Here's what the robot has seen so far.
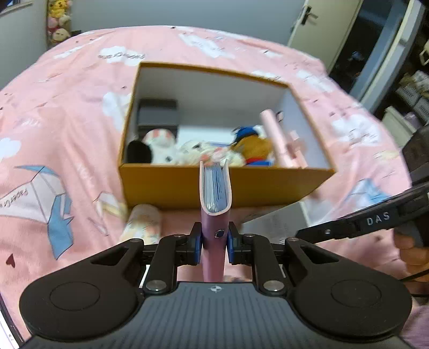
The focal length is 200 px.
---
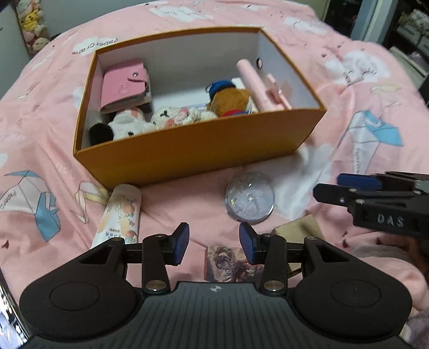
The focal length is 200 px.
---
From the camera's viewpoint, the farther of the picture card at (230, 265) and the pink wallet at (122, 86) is the pink wallet.
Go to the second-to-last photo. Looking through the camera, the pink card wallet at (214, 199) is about 10.5 cm away.
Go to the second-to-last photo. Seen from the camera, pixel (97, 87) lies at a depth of 33.3 cm.
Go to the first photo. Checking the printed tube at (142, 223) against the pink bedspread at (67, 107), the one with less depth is the printed tube.
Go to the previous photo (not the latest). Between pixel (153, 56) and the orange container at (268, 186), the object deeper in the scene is pixel (153, 56).
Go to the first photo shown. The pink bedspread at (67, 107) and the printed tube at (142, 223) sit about 27.2 cm from each other.
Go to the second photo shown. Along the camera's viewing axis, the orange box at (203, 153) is 23.4 cm out.
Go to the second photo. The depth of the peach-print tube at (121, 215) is 22.0 cm.
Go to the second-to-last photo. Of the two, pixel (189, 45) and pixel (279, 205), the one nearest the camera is pixel (279, 205).
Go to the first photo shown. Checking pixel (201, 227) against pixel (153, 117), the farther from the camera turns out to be pixel (153, 117).
